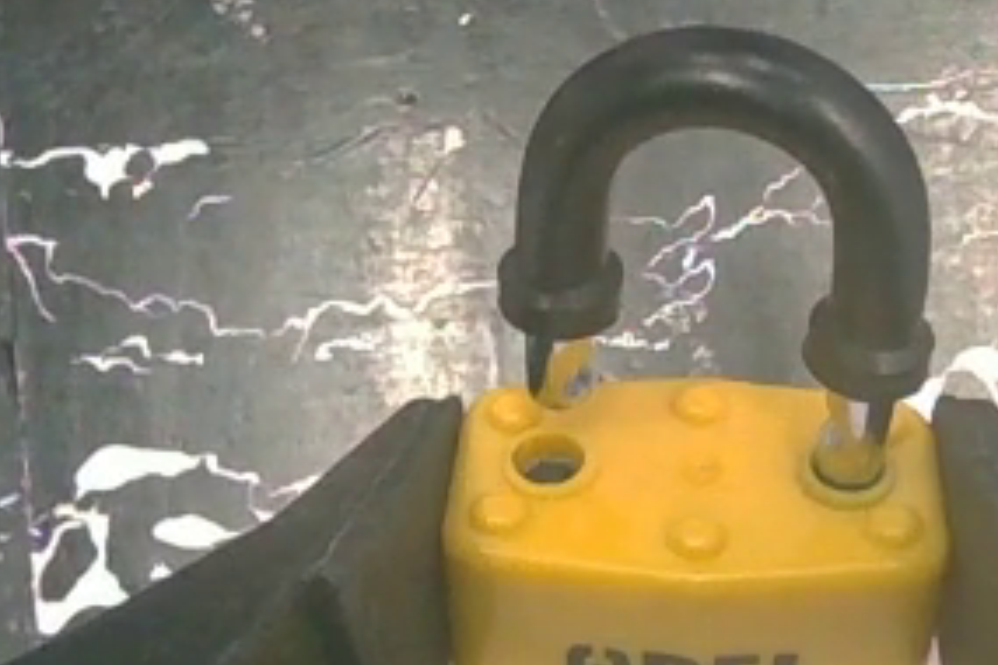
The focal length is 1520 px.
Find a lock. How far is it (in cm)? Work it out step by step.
Location: (695, 519)
Edge pixels: (466, 425), (928, 438)
Apparent size = sqrt((928 - 466)^2 + (438 - 425)^2) = 462 px
Actual size: about 4.1 cm
Distance from the camera = focal length * actual size / apparent size = 1520 * 4.1 / 462 = 13.5 cm
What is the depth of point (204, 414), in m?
0.319
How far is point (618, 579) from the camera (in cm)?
12.7
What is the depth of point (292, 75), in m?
0.317
